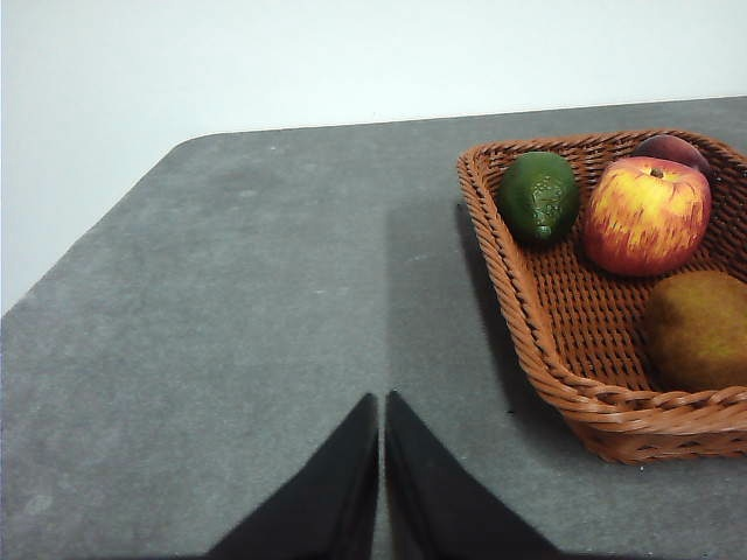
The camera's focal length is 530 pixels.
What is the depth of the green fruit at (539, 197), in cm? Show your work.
Actual size ≈ 6.8 cm
Endpoints: (517, 157), (563, 240)
Size in the image = √((563 − 517)² + (240 − 157)²) = 95 px
Distance = focal length × actual size / size in the image = 530 × 6.8 / 95 = 37.9 cm
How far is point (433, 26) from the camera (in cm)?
64.0
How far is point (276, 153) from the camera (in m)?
0.632
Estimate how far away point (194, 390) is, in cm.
29.6
